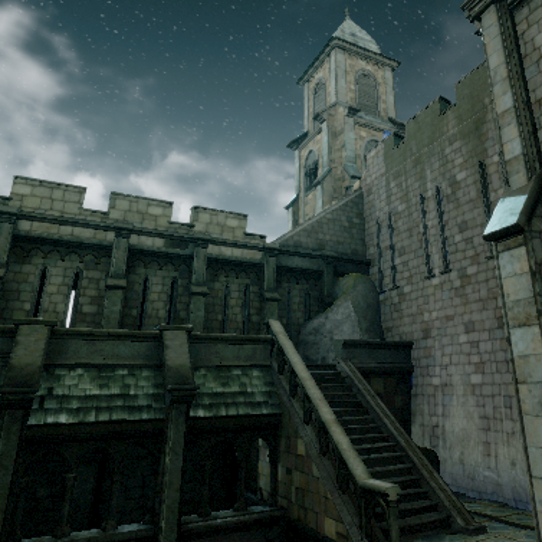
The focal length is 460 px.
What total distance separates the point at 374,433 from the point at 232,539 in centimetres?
450

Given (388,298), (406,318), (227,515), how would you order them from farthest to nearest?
(388,298), (406,318), (227,515)

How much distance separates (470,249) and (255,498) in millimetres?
10596

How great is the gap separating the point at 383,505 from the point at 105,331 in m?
8.50

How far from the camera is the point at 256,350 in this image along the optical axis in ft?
50.3

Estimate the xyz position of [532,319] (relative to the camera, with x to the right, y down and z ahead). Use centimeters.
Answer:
(493, 92, 821)

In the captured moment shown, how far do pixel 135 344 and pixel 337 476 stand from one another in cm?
666

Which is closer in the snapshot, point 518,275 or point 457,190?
point 518,275

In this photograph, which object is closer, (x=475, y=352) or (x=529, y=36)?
(x=529, y=36)

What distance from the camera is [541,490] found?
790 centimetres

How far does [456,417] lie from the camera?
48.7 ft

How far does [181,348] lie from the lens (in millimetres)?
13731

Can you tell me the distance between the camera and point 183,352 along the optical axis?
1361 cm

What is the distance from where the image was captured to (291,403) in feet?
44.7

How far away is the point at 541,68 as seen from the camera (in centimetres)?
946

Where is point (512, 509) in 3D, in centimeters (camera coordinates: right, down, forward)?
(641, 625, 1212)

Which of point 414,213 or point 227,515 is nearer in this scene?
point 227,515

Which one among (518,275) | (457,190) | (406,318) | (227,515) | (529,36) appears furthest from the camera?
(406,318)

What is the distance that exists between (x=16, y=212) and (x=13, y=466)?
8221mm

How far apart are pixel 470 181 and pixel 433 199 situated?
2.00 meters

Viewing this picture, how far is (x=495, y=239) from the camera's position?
356 inches

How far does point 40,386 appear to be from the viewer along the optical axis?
12444mm

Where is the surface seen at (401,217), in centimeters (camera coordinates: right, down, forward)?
(575, -235, 1938)
